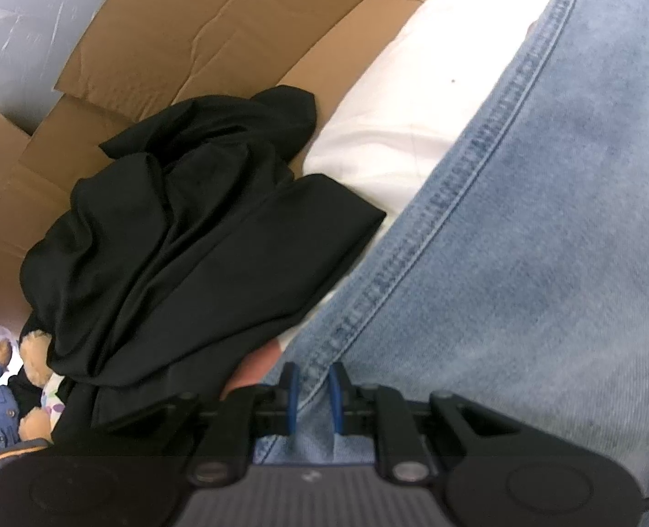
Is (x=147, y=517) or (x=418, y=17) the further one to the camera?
(x=418, y=17)

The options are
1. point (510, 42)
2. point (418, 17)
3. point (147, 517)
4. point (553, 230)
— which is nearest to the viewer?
point (147, 517)

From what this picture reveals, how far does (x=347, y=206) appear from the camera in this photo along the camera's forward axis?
0.180 m

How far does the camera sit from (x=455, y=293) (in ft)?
0.404

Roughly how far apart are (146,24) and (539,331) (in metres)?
0.393

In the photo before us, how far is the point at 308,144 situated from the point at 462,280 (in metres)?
0.187

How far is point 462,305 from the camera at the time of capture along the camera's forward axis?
0.122 m

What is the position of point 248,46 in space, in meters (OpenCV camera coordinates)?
(-0.081, -0.239, 0.304)

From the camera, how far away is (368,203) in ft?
0.577

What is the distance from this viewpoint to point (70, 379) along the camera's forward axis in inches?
8.62

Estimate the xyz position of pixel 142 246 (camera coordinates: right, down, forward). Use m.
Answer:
(-0.136, -0.014, 0.223)

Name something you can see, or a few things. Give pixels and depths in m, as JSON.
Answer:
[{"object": "crumpled black garment", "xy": [187, 253], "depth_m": 0.205}, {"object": "white sheet", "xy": [384, 106], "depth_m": 0.206}]

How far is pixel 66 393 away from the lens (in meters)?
0.221

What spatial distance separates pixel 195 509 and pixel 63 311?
27.5cm

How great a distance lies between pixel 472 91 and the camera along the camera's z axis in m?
0.171

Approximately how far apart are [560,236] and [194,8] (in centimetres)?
36.2

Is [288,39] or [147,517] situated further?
[288,39]

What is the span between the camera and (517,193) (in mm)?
117
